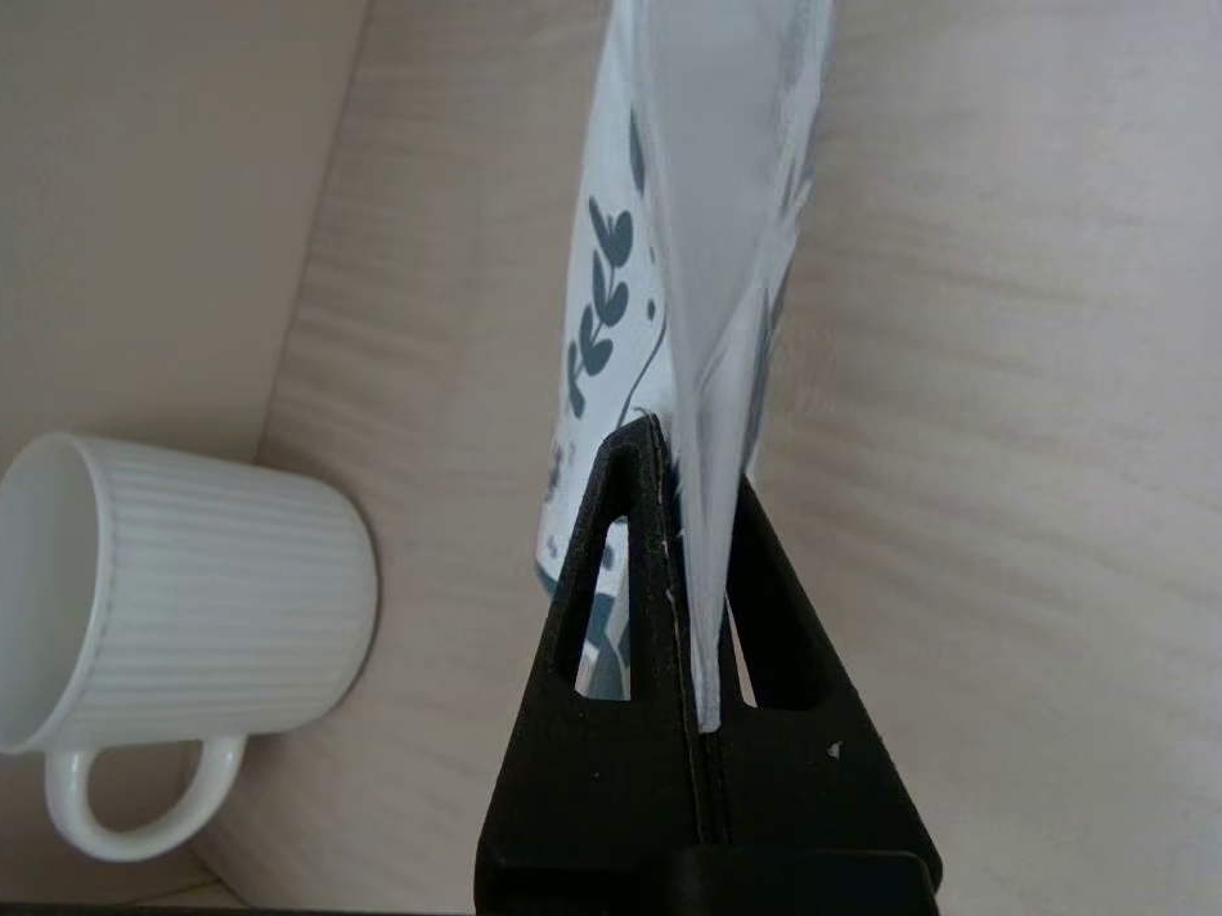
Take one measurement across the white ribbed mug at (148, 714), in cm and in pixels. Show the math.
Actual size ≈ 12.6 cm
Edge pixels: (121, 859), (198, 456)
Size in pixels = sqrt((198 - 121)^2 + (859 - 456)^2) = 410 px
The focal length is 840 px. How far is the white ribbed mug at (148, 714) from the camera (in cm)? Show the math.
Depth = focal length * actual size / size in pixels = 840 * 12.6 / 410 = 25.8 cm
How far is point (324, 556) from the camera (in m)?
0.282
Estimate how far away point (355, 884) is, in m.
0.280
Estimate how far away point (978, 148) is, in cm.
19.8
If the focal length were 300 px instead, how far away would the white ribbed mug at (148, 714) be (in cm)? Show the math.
Depth = focal length * actual size / size in pixels = 300 * 12.6 / 410 = 9.2 cm
